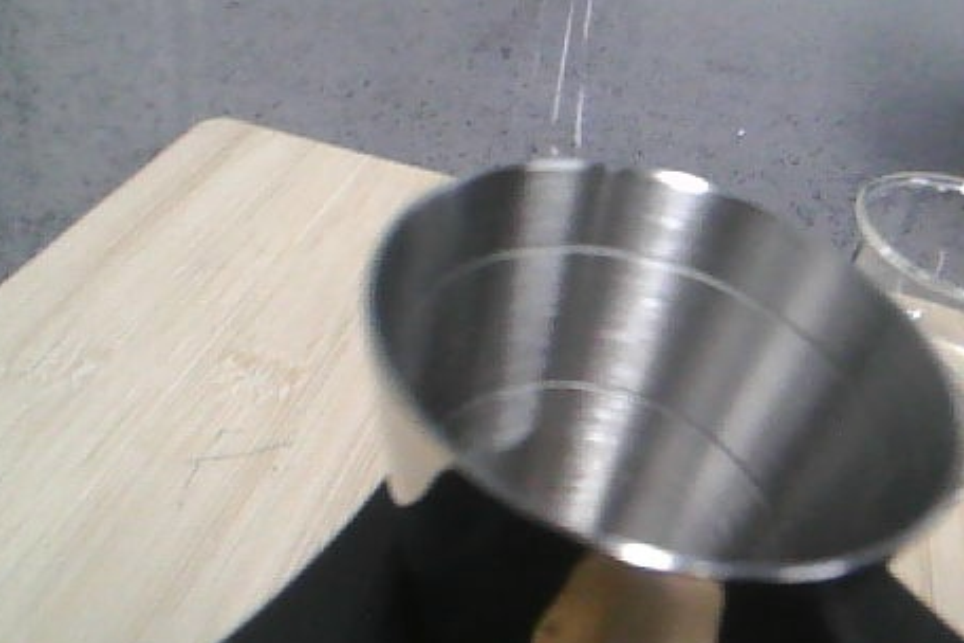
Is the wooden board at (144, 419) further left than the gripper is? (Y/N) Y
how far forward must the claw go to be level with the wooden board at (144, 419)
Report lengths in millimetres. 95
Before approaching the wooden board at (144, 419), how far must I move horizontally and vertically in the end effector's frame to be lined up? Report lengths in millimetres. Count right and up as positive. [-93, -44]
